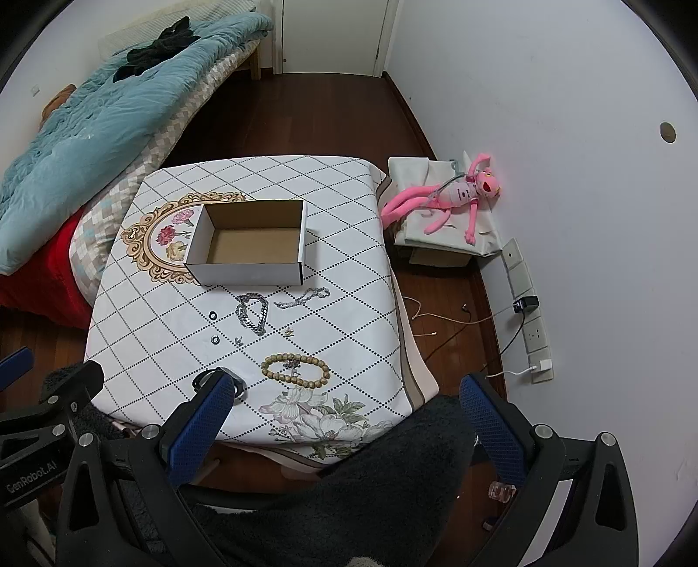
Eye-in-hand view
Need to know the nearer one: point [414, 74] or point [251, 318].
Point [251, 318]

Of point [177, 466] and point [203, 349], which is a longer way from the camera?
Point [203, 349]

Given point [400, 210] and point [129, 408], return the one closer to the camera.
Point [129, 408]

